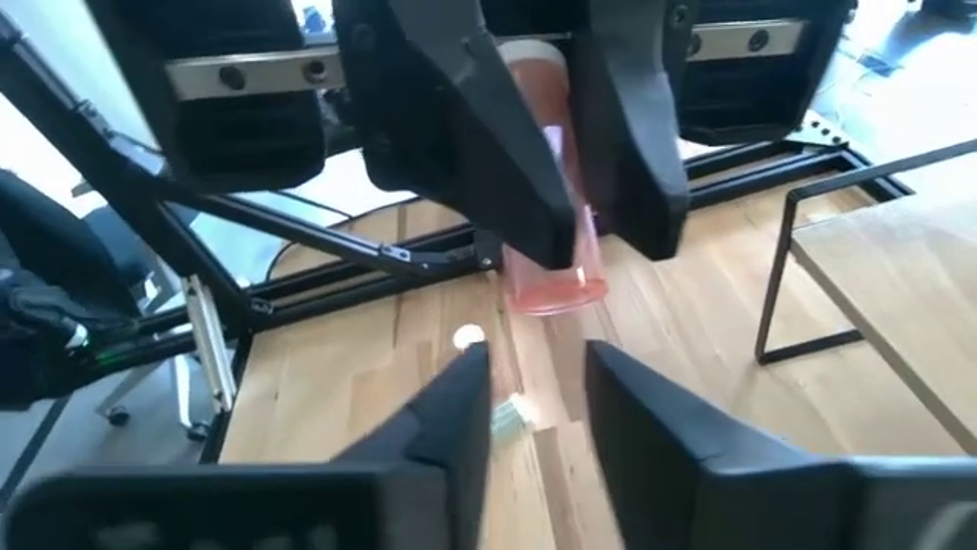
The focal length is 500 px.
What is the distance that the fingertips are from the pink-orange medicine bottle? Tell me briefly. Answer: About 7 centimeters.
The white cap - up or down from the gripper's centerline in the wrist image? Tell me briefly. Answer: Move up in the image.
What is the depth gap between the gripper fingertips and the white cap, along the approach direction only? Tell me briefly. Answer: Approx. 3 centimeters.
